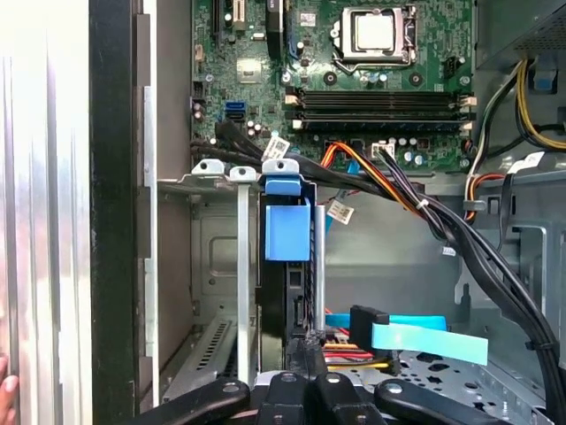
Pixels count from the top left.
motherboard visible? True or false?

true

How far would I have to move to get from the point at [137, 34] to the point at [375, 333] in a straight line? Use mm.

154 mm

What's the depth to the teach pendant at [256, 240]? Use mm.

No teach pendant in view, so I can't say.

